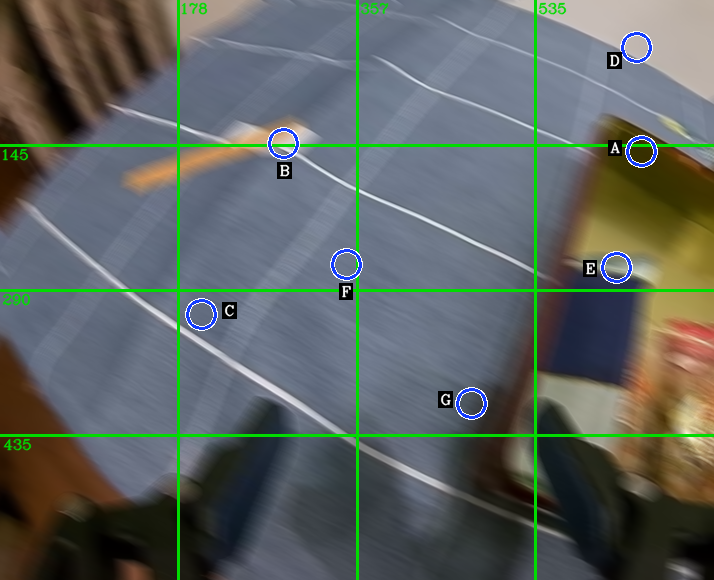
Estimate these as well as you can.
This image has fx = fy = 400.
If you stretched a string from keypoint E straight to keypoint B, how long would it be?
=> 8 inches
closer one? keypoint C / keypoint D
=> keypoint C
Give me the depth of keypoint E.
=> 6 inches
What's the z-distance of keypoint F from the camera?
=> 8 inches
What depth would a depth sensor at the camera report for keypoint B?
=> 9 inches
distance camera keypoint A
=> 8 inches
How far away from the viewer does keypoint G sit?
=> 7 inches
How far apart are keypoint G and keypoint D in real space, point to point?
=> 18 inches
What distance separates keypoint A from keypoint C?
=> 11 inches
